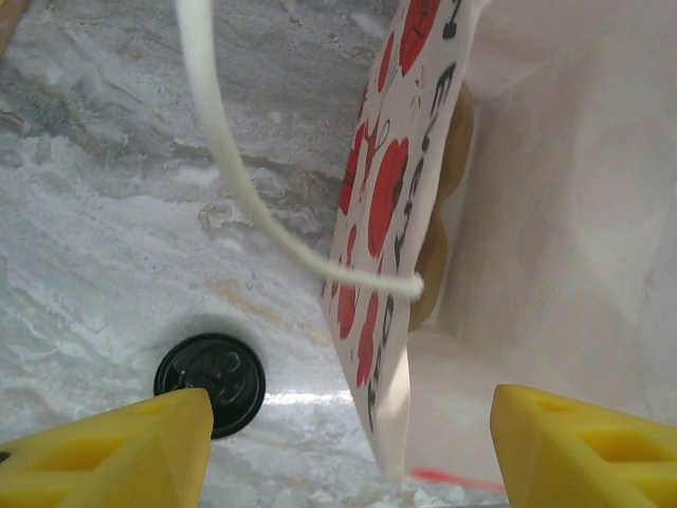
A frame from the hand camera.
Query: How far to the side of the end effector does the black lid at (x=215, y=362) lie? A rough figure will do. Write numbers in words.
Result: Left one hundred fifteen millimetres
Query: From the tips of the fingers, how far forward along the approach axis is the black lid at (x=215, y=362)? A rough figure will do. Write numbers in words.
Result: Two hundred thirteen millimetres
